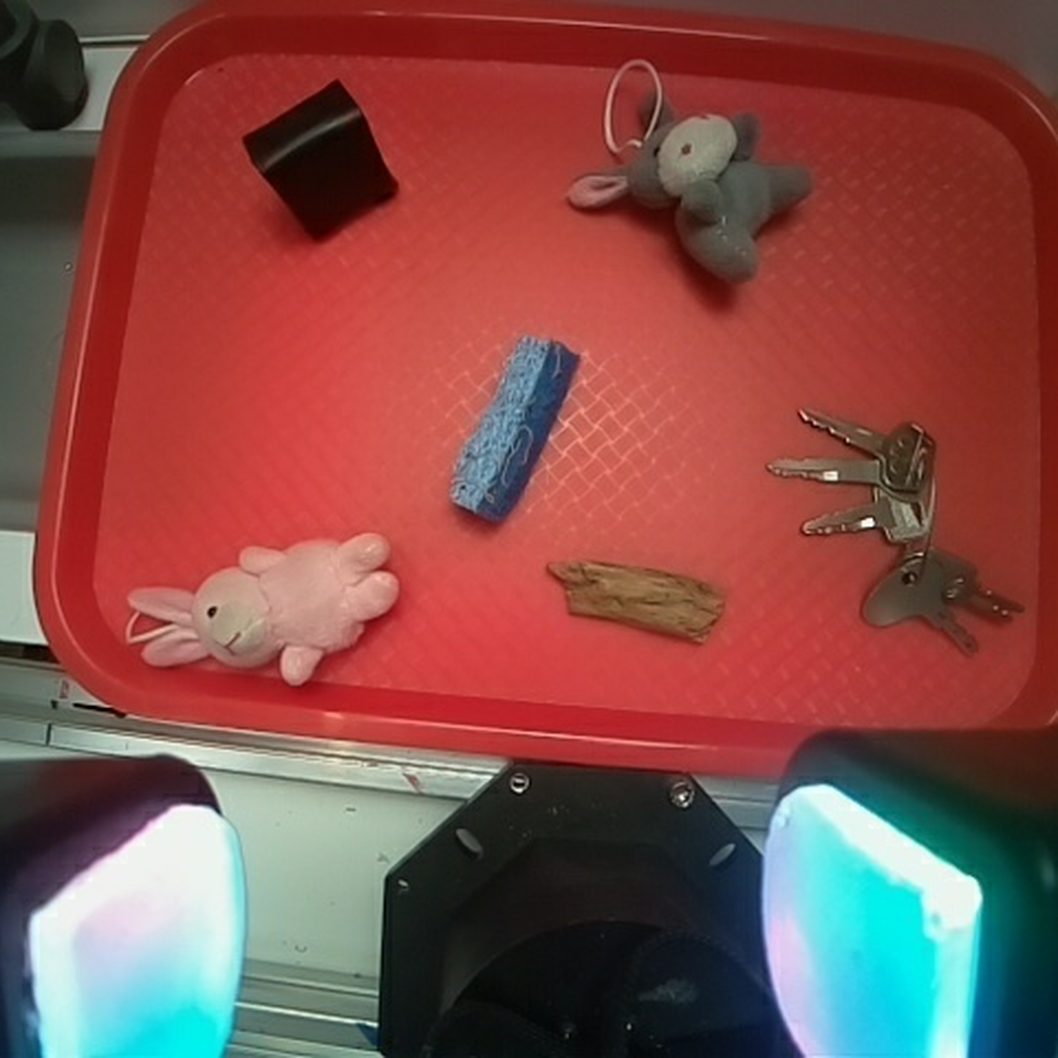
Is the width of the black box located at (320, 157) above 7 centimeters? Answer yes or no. no
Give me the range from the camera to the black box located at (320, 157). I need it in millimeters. 261 millimeters
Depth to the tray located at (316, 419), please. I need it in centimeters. 29.2 centimeters
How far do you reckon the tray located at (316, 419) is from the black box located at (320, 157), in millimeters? 97 millimeters
